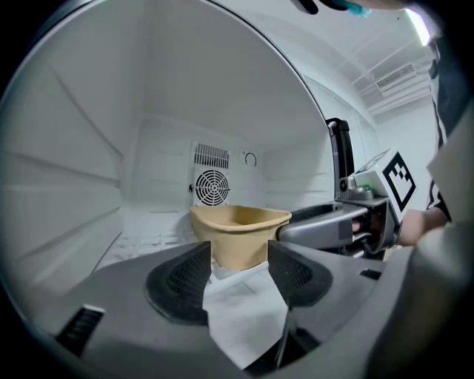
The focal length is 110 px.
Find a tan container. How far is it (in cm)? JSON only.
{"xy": [238, 232], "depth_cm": 8.6}
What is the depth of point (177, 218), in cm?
20.5
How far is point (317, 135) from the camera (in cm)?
22.0
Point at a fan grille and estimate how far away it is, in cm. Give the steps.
Location: (212, 189)
Opposite edges: (195, 188), (229, 188)
Span in the image = 229 - 195 = 34 px
True span: about 8.0 cm
Depth = focal length * true span / span in the image = 110 * 8.0 / 34 = 25.9 cm
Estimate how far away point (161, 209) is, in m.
0.19
